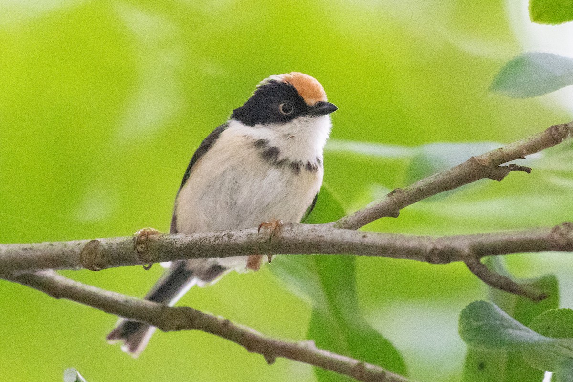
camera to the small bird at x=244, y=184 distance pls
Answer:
22.8 cm
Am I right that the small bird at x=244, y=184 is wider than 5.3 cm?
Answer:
no
